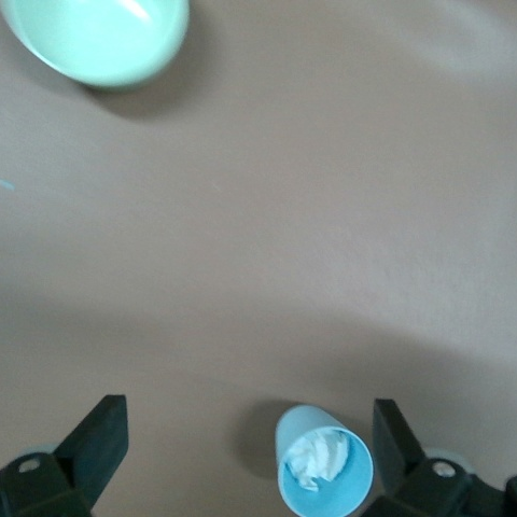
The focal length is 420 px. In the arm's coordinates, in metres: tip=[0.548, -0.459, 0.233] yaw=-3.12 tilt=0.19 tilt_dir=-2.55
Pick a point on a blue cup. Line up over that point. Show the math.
Blue cup: pixel (339, 495)
Where the gripper would land: (227, 333)
Offset right in the picture ≈ 0.087 m
Offset up in the picture ≈ -0.129 m
Picture right, in the arm's axes = (cos(yaw), sin(yaw)) = (cos(-3.12), sin(-3.12)) = (-1.000, -0.022)
Picture up, in the arm's axes = (-sin(yaw), cos(yaw)) = (0.022, -1.000)
Move = offset right * picture right + offset up * picture up = 0.087 * (-1.000, -0.022) + (-0.129) * (0.022, -1.000) = (-0.090, 0.127) m
Target = tip + move = (0.548, -0.459) + (-0.090, 0.127) = (0.458, -0.332) m
Distance to move = sqrt((-0.090)^2 + 0.127^2) = 0.156 m
Already lined up (within 0.02 m)? 0.156 >= 0.02, so no
